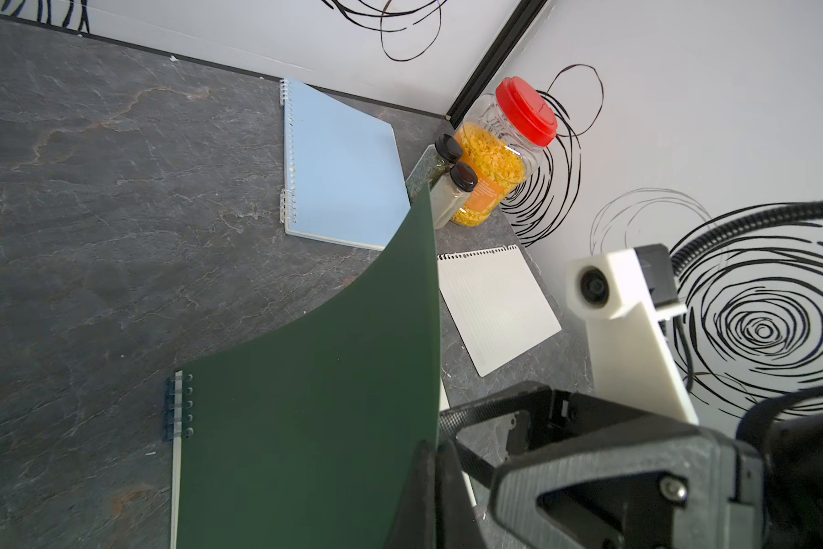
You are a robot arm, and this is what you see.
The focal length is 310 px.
horizontal and vertical fingertip correction for the corn-flake jar near (507, 128)	10.2 cm right / 6.7 cm up.
approach-axis distance from the fingertips to the light blue notebook near (343, 197)	36.6 cm.
fingertips to the corn-flake jar near (507, 128) along approach axis	41.9 cm.
the white spiral notepad near (495, 300) side relative to gripper (left/right)	Right.
